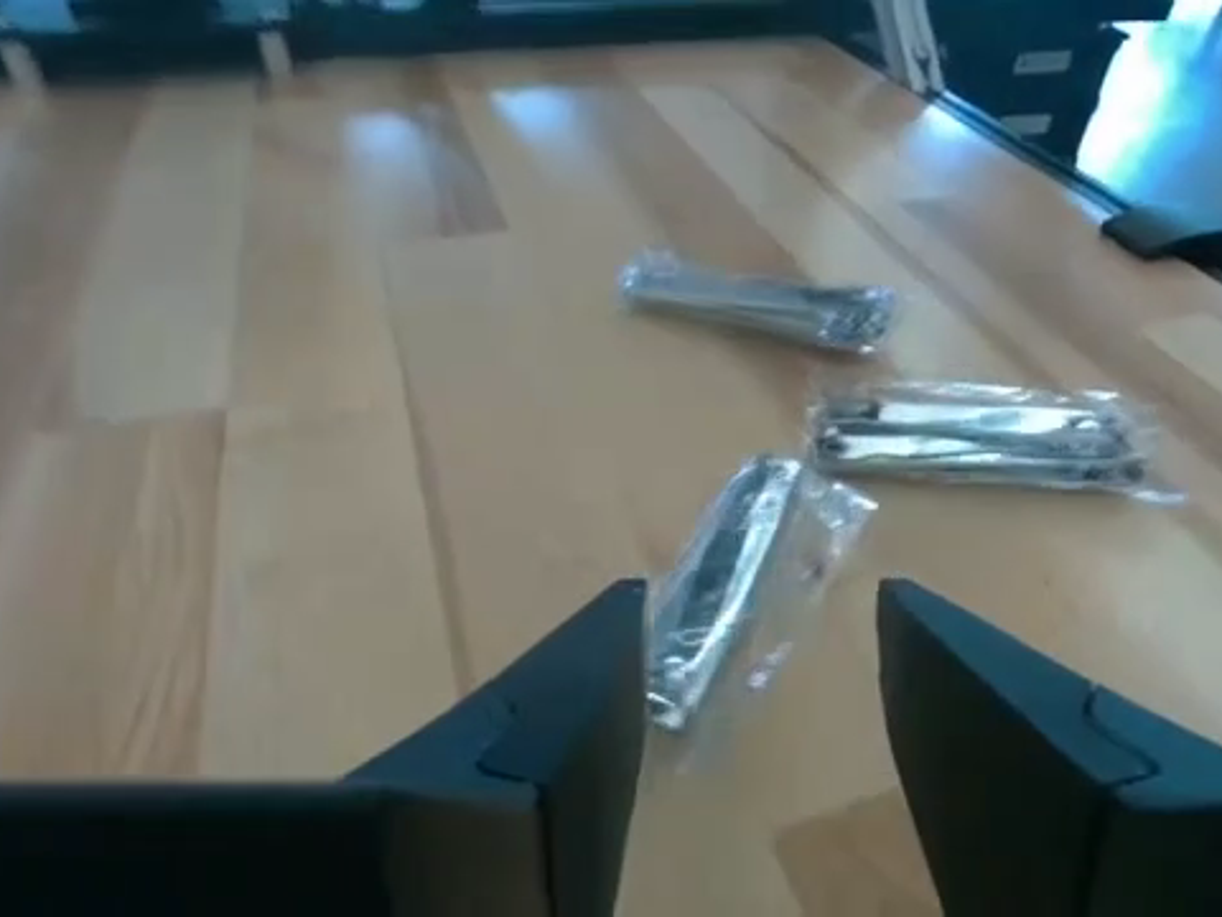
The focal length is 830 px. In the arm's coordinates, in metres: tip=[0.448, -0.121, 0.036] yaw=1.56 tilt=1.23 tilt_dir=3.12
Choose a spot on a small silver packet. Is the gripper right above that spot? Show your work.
Small silver packet: at (823, 317)
Where the gripper would land: (753, 799)
Error right in the image ≈ 0.025 m
Error up in the image ≈ 0.142 m
Image right, in the arm's axes = (cos(yaw), sin(yaw)) = (cos(1.56), sin(1.56)) = (0.011, 1.000)
Image up, in the arm's axes = (-sin(yaw), cos(yaw)) = (-1.000, 0.011)
Move = error right * image right + error up * image up = 0.025 * (0.011, 1.000) + 0.142 * (-1.000, 0.011) = (-0.142, 0.027) m
New position = tip + move = (0.448, -0.121) + (-0.142, 0.027) = (0.306, -0.094) m
Distance to move = sqrt((-0.142)^2 + 0.027^2) = 0.145 m
Lined up (within 0.02 m)? 0.145 >= 0.02, so no
